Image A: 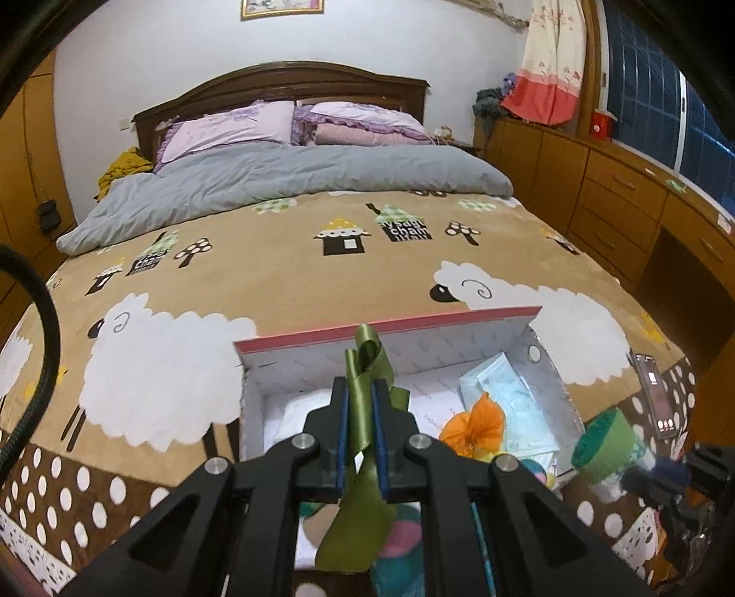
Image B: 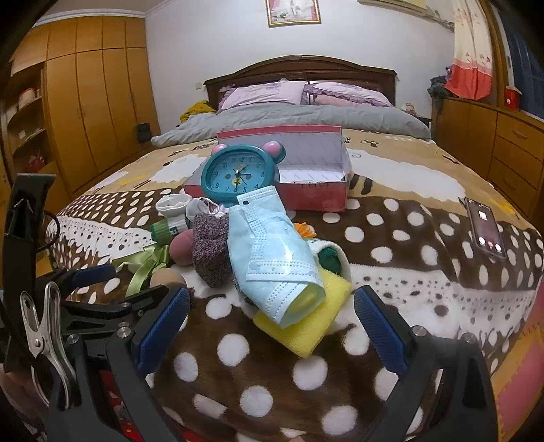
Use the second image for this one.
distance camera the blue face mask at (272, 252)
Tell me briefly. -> 0.161 m from the camera.
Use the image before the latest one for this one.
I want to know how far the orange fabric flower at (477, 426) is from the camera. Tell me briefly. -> Estimated at 0.188 m.
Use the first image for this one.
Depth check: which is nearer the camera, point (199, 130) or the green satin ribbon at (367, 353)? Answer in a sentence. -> Pretty sure it's the green satin ribbon at (367, 353).
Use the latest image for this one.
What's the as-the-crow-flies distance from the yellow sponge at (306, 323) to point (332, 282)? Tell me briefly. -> Looks like 0.037 m.
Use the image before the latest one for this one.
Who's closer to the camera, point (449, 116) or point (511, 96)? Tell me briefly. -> Point (511, 96), by the look of it.
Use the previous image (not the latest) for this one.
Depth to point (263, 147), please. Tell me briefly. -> Depth: 1.037 m.
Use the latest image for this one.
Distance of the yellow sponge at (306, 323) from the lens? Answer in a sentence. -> That's 0.141 m.
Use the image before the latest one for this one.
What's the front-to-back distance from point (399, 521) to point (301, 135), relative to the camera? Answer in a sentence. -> That's about 1.083 m.
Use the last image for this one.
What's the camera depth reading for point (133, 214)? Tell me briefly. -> Around 0.394 m.
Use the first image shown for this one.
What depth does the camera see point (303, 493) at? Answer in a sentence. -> The depth is 0.064 m.
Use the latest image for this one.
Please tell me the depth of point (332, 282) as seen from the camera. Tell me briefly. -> Maybe 0.153 m.
